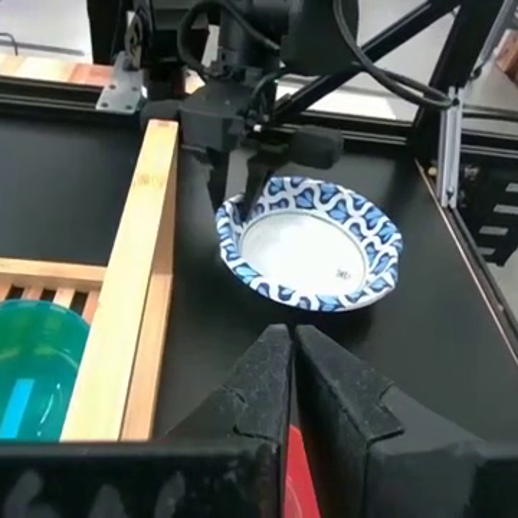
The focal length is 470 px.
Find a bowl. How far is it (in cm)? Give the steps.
Location: (311, 251)
Opposite edges: (218, 230), (399, 257)
Size in the image = √((399 - 218)² + (257 - 230)²) = 183 px
Actual size ≈ 17.8 cm
Depth = focal length × actual size / size in the image = 470 × 17.8 / 183 = 45.7 cm
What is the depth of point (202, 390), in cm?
36.7
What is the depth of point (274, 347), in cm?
9.0
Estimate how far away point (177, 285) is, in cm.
43.8
